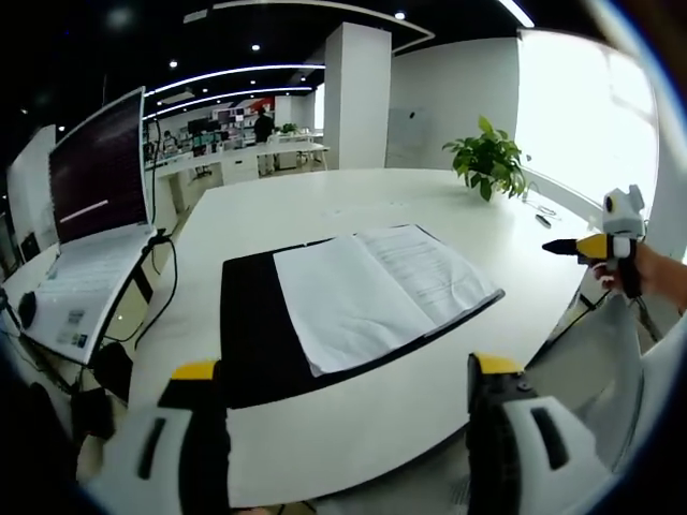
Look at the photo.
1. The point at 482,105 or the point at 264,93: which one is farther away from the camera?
The point at 264,93
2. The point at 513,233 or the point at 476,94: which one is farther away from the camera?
The point at 476,94
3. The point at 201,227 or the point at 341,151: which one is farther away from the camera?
The point at 341,151
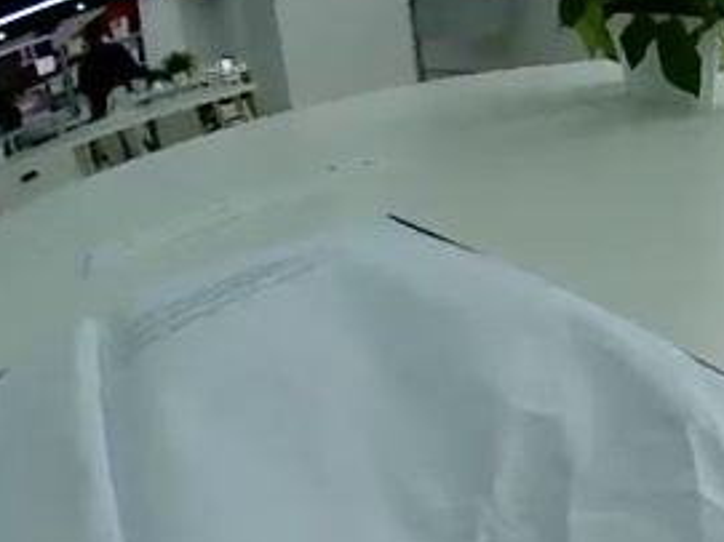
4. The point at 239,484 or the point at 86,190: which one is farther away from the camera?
The point at 86,190
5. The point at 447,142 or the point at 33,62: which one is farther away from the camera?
The point at 33,62
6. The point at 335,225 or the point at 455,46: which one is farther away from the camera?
The point at 455,46
